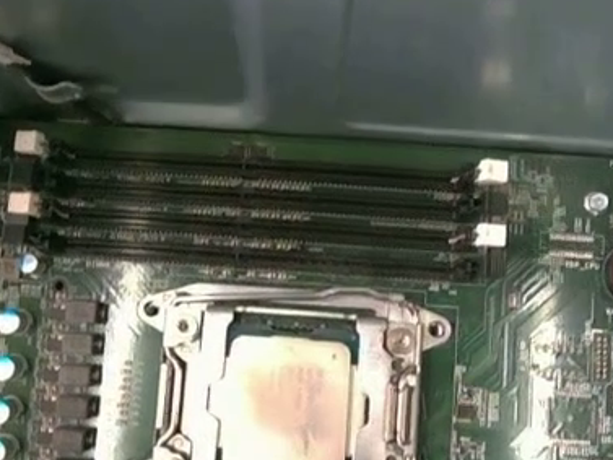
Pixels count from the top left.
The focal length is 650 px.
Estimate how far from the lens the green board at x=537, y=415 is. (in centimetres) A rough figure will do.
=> approximately 21 centimeters
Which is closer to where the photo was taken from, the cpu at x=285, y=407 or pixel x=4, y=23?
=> pixel x=4, y=23
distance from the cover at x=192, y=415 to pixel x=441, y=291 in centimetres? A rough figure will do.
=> approximately 9 centimeters
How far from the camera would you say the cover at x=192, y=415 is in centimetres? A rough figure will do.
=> approximately 20 centimeters
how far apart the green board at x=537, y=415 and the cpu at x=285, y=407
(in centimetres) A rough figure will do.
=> approximately 8 centimeters
